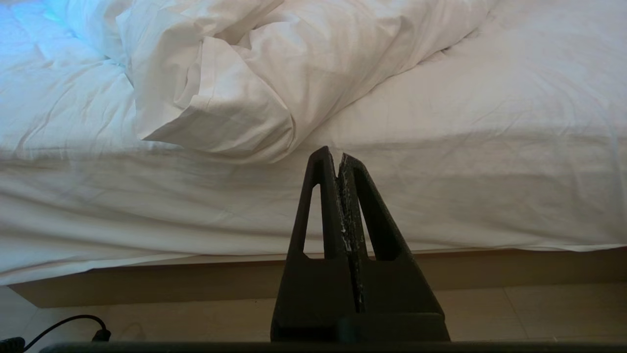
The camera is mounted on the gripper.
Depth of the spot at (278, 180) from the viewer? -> about 45.6 cm
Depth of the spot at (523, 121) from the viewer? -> about 42.5 cm
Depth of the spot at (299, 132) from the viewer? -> about 35.3 cm
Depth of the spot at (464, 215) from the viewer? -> about 49.2 cm
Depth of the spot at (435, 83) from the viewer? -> about 46.0 cm
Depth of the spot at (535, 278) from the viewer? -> about 78.8 cm
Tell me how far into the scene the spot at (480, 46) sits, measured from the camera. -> about 55.0 cm
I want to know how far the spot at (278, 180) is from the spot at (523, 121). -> about 34.3 cm
